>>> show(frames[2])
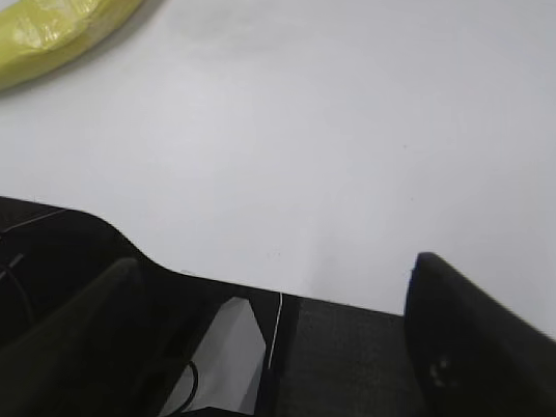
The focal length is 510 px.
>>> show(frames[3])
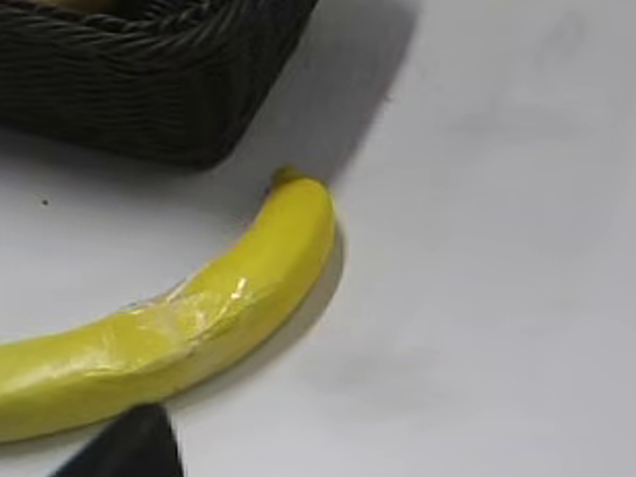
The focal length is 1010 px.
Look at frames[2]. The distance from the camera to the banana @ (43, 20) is twenty-five centimetres.
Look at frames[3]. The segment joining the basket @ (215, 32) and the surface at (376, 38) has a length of fifteen centimetres.
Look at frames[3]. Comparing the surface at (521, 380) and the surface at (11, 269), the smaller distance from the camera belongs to the surface at (521, 380).
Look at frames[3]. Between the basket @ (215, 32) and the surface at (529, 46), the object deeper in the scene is the surface at (529, 46).
